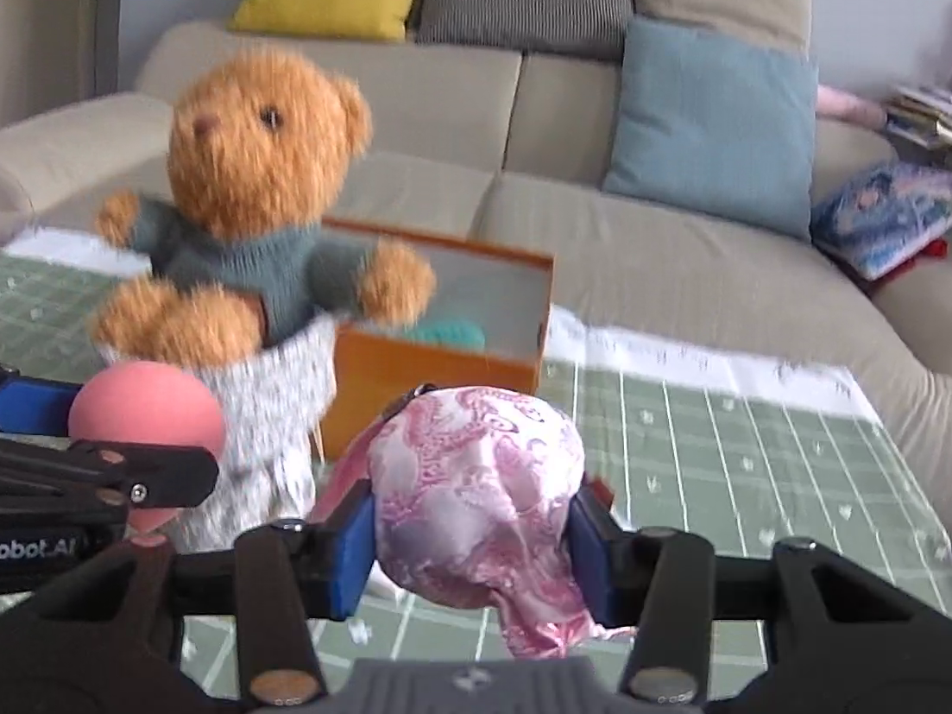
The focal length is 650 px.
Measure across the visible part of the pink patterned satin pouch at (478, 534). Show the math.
True span: about 5.2 cm
Opposite edges: (437, 603), (554, 409)
Apparent span = sqrt((554 - 437)^2 + (603 - 409)^2) = 227 px
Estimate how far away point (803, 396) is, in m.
0.662
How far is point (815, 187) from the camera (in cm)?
123.1
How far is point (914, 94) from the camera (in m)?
1.227
